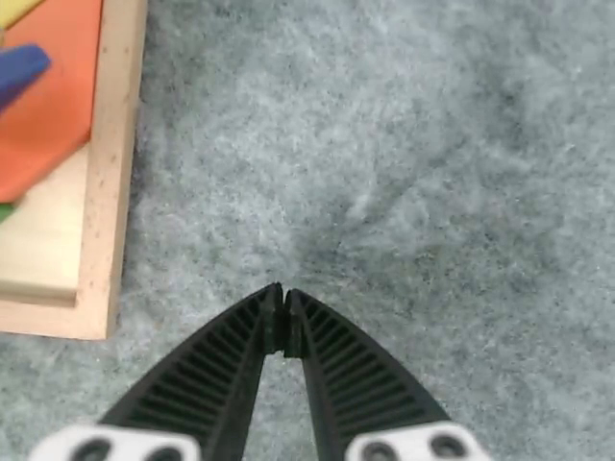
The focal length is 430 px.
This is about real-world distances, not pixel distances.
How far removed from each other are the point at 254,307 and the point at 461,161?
82 millimetres

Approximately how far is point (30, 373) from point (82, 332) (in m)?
0.03

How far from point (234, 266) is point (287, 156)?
0.131 ft

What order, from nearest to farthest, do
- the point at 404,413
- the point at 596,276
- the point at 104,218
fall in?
the point at 404,413, the point at 104,218, the point at 596,276

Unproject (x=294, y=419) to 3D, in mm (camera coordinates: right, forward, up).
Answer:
(-7, 146, -63)

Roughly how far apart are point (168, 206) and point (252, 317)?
0.05 metres

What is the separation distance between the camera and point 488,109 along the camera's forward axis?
0.468 ft

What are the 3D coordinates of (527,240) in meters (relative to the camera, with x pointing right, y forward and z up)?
(0.071, 0.147, -0.003)

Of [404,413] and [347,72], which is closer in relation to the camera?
[404,413]

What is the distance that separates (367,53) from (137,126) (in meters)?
0.08

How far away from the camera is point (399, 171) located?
0.468 ft

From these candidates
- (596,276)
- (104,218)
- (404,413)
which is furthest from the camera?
(596,276)

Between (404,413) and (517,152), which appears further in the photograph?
(517,152)

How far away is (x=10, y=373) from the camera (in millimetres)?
138

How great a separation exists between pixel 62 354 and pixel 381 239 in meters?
0.11

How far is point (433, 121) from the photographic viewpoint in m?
0.14

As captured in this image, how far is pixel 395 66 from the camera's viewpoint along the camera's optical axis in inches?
5.52

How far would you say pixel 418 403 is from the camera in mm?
84

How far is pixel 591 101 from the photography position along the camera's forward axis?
0.14 meters

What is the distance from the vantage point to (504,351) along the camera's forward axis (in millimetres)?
149

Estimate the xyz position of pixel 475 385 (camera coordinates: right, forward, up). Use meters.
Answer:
(0.054, 0.149, -0.053)

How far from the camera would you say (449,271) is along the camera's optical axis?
0.479 feet

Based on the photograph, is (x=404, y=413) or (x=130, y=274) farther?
(x=130, y=274)
